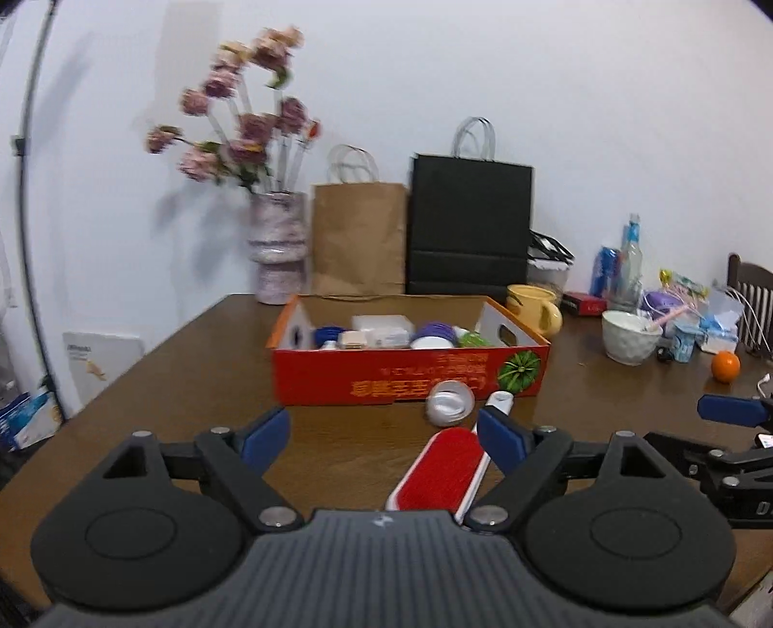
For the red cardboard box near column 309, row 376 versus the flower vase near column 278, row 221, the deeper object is the flower vase.
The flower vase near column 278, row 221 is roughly 4.9 in across.
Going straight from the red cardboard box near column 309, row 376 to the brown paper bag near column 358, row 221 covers 18.1 in.
